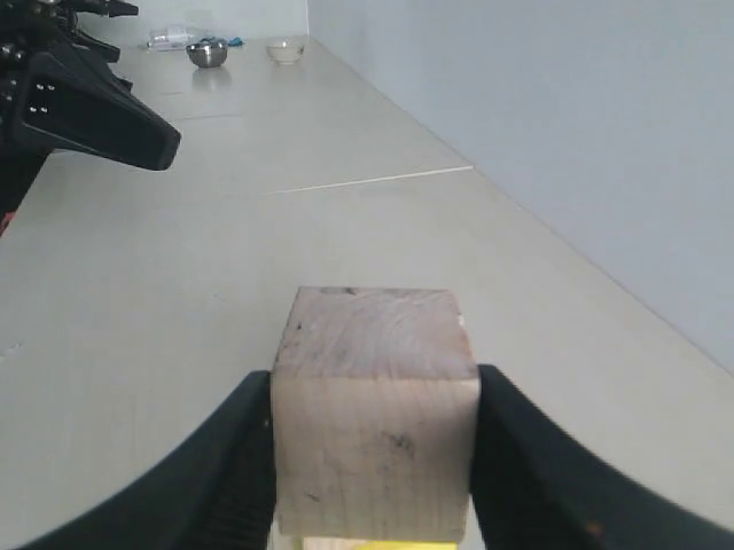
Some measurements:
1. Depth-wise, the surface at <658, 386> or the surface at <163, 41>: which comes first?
The surface at <658, 386>
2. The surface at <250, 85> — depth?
1396 mm
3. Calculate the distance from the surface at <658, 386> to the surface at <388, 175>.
518 mm
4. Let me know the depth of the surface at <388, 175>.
895 mm
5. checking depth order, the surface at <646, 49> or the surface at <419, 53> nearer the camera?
The surface at <646, 49>
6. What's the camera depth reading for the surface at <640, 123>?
561 mm
